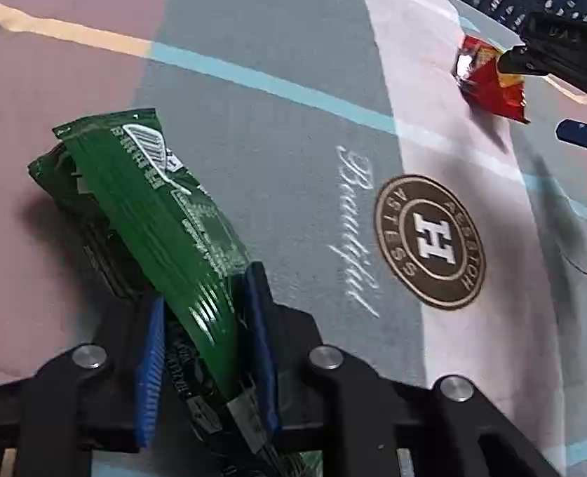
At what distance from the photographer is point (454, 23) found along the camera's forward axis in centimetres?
39.7

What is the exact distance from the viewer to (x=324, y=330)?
0.182 metres

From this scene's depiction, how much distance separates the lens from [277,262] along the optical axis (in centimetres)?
18.7

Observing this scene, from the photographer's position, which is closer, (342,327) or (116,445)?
(116,445)

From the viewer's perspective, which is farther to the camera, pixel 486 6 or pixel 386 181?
pixel 486 6

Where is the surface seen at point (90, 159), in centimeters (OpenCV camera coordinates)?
(-5.7, -2.2, 11.1)

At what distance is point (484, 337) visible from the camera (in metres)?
0.221

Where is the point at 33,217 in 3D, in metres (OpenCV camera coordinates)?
(-0.101, -0.005, 0.147)

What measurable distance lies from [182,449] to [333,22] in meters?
0.289

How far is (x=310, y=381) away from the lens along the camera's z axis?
80mm

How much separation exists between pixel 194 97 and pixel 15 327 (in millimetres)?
140

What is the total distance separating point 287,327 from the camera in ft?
0.312

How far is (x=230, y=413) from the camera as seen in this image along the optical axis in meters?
0.106

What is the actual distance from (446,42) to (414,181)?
7.91 inches

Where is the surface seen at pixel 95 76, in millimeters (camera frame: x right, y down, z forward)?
(-97, -79, 186)

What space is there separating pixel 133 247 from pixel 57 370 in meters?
0.045

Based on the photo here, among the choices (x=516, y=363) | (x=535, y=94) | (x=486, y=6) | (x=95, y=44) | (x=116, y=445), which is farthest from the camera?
(x=486, y=6)

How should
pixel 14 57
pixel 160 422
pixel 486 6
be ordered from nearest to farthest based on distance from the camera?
pixel 160 422 < pixel 14 57 < pixel 486 6

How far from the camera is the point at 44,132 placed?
0.532ft

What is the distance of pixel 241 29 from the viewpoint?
245mm

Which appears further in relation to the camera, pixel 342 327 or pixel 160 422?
pixel 342 327

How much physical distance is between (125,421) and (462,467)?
0.056 meters

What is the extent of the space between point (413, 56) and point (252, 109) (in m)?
0.175
